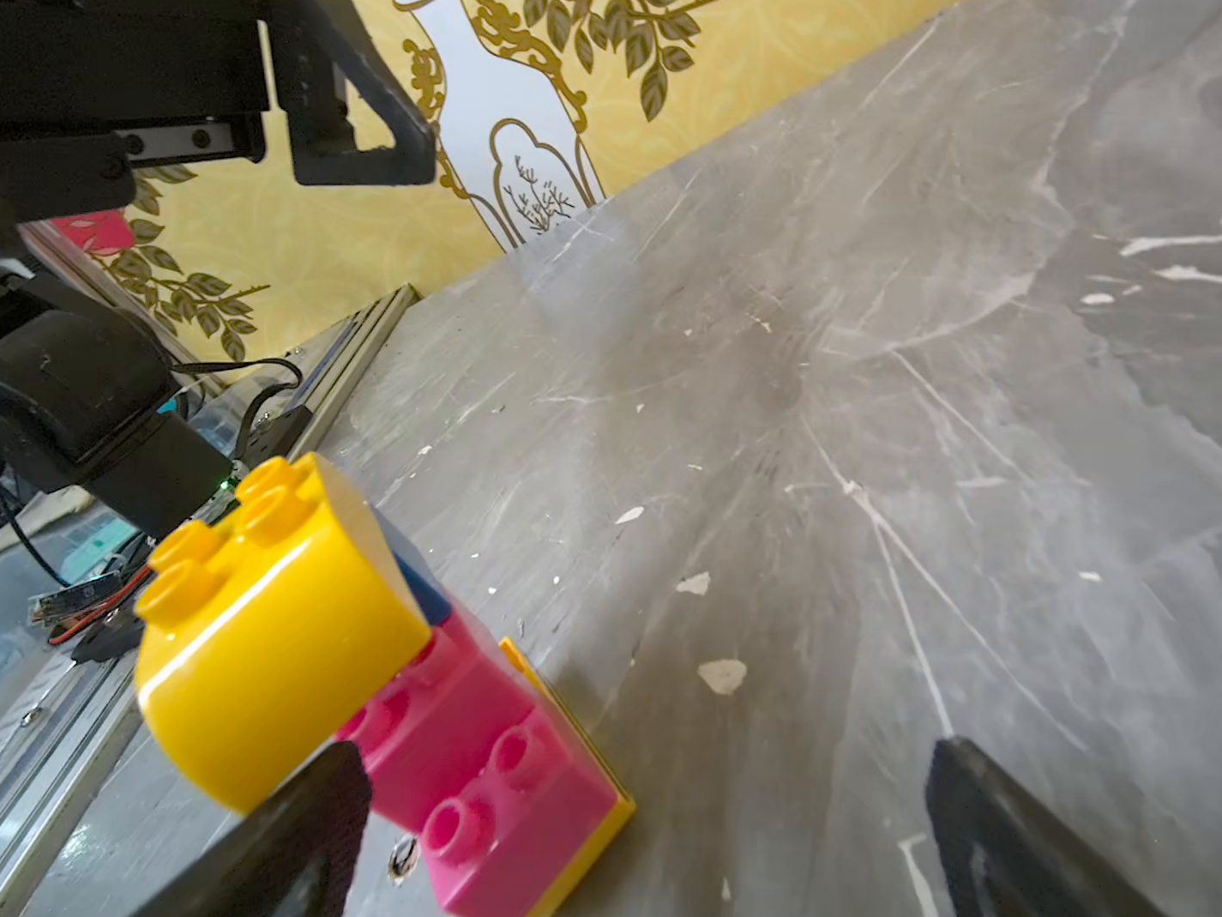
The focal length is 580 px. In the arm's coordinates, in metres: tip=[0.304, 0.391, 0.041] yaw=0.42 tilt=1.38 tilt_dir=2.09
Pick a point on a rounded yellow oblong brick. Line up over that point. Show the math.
Rounded yellow oblong brick: at (278, 607)
Where the gripper would land: (718, 850)
Gap right in the picture ≈ -0.033 m
Gap up in the picture ≈ 0.006 m
Picture right, in the arm's axes = (cos(yaw), sin(yaw)) = (cos(0.42), sin(0.42)) = (0.913, 0.408)
Picture up, in the arm's axes = (-sin(yaw), cos(yaw)) = (-0.408, 0.913)
Move = gap right × picture right + gap up × picture up = -0.033 × (0.913, 0.408) + 0.006 × (-0.408, 0.913) = (-0.033, -0.008) m
Goal = tip + move = (0.304, 0.391) + (-0.033, -0.008) = (0.271, 0.383) m
Length of the move = √((-0.033)² + (-0.008)²) = 0.034 m
Lined up before the move (within 0.02 m)? 0.034 ≥ 0.02, so no
